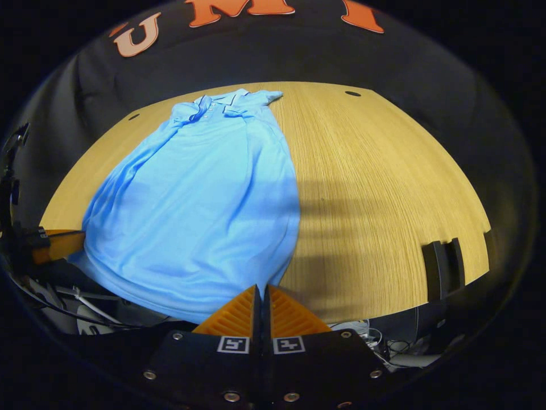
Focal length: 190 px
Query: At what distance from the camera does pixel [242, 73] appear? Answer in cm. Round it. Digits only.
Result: 49
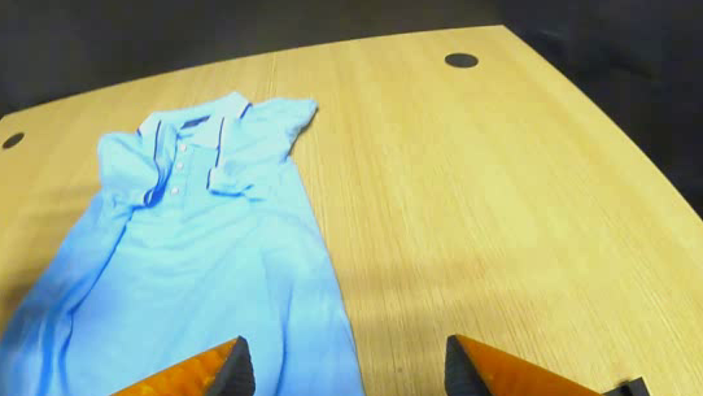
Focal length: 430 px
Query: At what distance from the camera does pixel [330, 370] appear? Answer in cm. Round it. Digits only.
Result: 27
